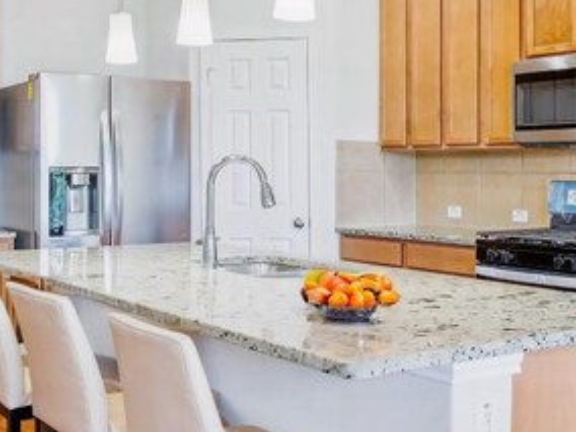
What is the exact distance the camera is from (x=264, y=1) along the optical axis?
213 inches

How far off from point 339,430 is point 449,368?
0.49 m

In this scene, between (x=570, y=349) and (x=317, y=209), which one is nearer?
(x=570, y=349)

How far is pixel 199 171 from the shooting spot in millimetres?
5544

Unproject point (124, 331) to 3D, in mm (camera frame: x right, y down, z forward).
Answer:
(-360, 254, 2093)

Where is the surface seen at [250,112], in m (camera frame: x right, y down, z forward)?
(-0.22, -0.61, 5.48)

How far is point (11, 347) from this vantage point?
9.49ft

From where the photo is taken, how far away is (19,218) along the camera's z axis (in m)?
5.20

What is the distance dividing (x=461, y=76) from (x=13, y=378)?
9.86ft

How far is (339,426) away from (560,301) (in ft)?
2.21

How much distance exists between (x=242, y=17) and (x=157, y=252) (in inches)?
85.0

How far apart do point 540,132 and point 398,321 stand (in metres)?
2.64

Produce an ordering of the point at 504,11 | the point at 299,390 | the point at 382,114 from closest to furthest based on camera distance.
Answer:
the point at 299,390 → the point at 504,11 → the point at 382,114

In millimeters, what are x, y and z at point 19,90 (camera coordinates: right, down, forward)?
(-1486, -700, 5210)

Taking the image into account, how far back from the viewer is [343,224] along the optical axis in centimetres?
546

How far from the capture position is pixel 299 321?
2161mm

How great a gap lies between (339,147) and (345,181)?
208mm

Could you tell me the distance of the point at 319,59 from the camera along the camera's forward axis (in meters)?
5.34

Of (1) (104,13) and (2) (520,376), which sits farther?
(1) (104,13)

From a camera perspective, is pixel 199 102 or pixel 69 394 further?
pixel 199 102

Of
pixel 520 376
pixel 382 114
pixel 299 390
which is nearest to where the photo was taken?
pixel 520 376

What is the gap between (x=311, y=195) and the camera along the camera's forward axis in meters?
5.38

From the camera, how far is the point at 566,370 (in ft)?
6.87
